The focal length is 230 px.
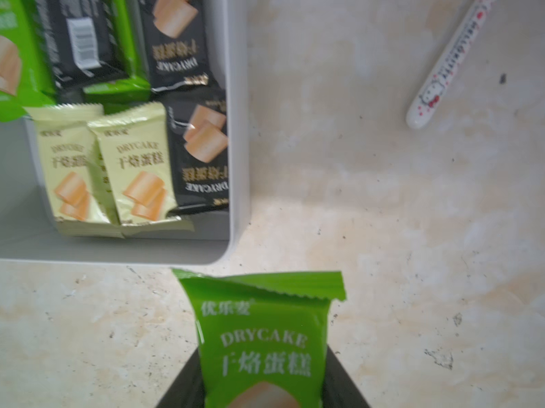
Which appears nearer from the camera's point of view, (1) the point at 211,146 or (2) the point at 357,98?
(1) the point at 211,146

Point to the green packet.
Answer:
(261,339)

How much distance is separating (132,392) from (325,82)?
338 millimetres

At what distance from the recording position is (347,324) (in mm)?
204

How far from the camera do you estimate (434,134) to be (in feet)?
0.570

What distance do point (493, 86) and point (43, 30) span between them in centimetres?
30.1

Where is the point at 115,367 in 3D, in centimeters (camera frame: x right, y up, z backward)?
(-16.6, -16.1, -23.0)

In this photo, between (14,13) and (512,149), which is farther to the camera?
(512,149)

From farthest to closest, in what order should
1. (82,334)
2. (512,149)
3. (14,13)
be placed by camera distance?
(82,334) > (512,149) > (14,13)

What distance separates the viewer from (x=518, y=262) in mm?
187

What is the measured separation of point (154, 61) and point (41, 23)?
0.236 ft

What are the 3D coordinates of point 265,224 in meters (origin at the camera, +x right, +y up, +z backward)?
(-0.007, -0.016, -0.191)

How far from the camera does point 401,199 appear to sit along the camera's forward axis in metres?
0.182

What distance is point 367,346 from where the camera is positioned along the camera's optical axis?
8.17 inches

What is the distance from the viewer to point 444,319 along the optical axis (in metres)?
0.199

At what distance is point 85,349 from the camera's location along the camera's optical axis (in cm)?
22.8

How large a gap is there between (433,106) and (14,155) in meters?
0.310

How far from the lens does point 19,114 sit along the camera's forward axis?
153 millimetres
